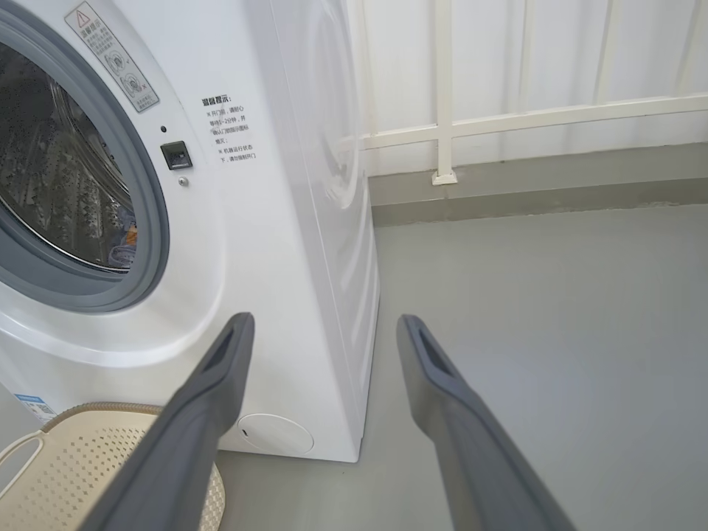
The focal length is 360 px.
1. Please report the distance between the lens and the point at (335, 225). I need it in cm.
41.6
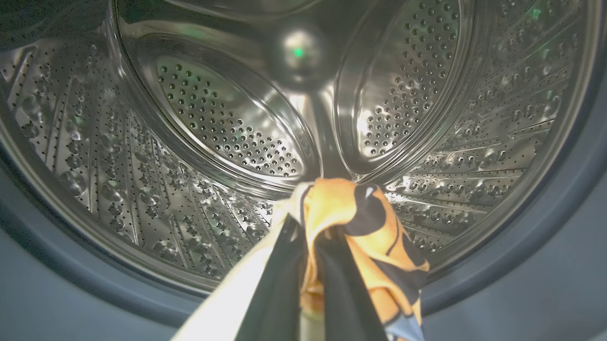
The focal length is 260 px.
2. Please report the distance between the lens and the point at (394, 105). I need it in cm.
38.8
